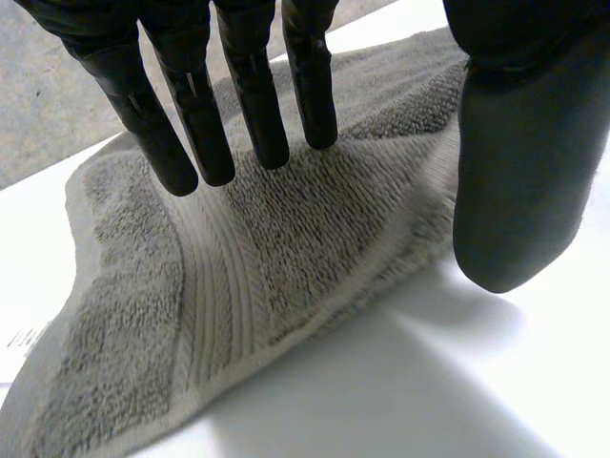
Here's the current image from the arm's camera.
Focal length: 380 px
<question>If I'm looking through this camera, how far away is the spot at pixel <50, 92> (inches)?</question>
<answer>The spot at pixel <50, 92> has a depth from the camera of 22.5 inches.</answer>
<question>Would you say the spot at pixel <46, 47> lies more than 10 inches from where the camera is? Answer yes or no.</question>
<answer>Yes.</answer>
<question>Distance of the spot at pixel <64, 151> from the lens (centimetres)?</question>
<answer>Looking through the camera, the spot at pixel <64, 151> is about 60.6 centimetres away.</answer>
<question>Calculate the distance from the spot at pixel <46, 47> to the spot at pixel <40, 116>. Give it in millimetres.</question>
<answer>As the crow flies, the spot at pixel <46, 47> to the spot at pixel <40, 116> is 102 millimetres.</answer>
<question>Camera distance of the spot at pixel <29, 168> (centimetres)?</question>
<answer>Relative to the camera, the spot at pixel <29, 168> sits at a depth of 59.2 centimetres.</answer>
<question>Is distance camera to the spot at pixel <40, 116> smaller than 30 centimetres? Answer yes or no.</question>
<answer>No.</answer>
